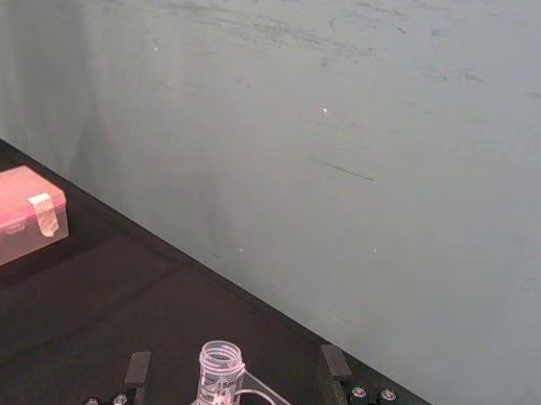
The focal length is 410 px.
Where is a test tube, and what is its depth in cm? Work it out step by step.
Pixel: (222, 366)
Endpoints: (197, 395), (236, 398)
Apparent size = sqrt((236 - 197)**2 + (398 - 395)**2) = 39 px
Actual size ~ 1.8 cm
Distance = focal length * actual size / apparent size = 410 * 1.8 / 39 = 18.9 cm
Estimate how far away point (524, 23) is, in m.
0.442
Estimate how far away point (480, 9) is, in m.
0.462
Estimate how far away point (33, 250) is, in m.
0.411
